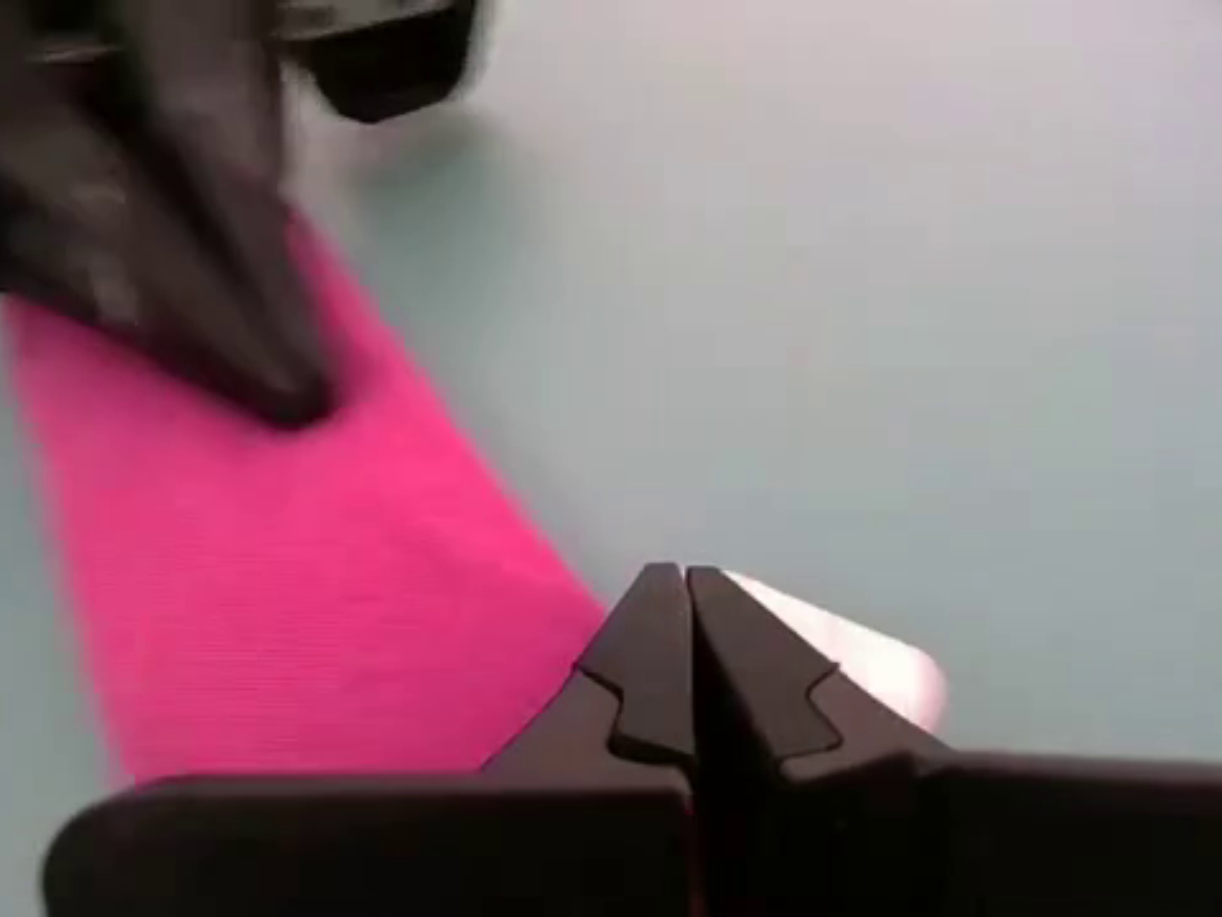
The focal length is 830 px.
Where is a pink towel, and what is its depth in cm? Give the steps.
Location: (337, 620)
Opposite edges: (65, 580), (487, 474)
Apparent size = √((487 − 65)² + (580 − 474)²) = 435 px
Physical size ≈ 7.4 cm
Depth = focal length × physical size ÷ apparent size = 830 × 7.4 ÷ 435 = 14.1 cm
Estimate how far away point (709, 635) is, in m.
0.082
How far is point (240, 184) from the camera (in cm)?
15.4
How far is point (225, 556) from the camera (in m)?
0.141
